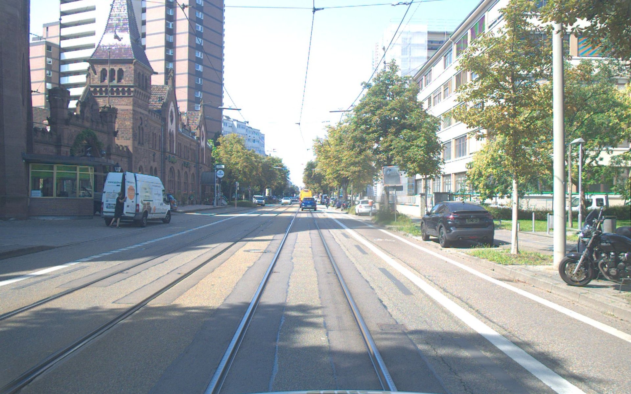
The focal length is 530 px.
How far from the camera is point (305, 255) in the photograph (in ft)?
47.1

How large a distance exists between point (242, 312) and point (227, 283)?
8.01 ft

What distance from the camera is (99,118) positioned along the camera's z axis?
4449cm

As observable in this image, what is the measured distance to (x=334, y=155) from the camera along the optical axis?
6406 cm

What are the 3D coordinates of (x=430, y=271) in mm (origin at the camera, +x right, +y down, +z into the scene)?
(2433, 1653, 11811)

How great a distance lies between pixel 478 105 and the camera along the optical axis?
50.7 feet

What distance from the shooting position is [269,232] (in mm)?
23599

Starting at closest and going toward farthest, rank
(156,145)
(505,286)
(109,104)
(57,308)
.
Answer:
(57,308)
(505,286)
(109,104)
(156,145)

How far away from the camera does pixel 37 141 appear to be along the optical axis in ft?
106

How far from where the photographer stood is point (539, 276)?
36.0 feet

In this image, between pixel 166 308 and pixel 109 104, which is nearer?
pixel 166 308

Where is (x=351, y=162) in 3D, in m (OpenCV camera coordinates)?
(3.13, -3.12, 54.85)

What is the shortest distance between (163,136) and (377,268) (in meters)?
45.1

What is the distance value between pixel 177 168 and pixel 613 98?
43.8m

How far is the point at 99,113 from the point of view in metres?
44.5

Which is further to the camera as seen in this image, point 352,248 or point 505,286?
point 352,248

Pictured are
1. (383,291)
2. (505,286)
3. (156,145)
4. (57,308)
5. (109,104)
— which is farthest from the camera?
(156,145)

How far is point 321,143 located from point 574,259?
210ft

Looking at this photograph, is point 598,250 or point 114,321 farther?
point 598,250

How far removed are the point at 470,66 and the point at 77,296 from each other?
10.9m

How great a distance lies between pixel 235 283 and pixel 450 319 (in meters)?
4.23

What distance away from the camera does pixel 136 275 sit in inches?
406

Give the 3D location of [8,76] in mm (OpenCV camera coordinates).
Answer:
(-15157, -5400, 25716)
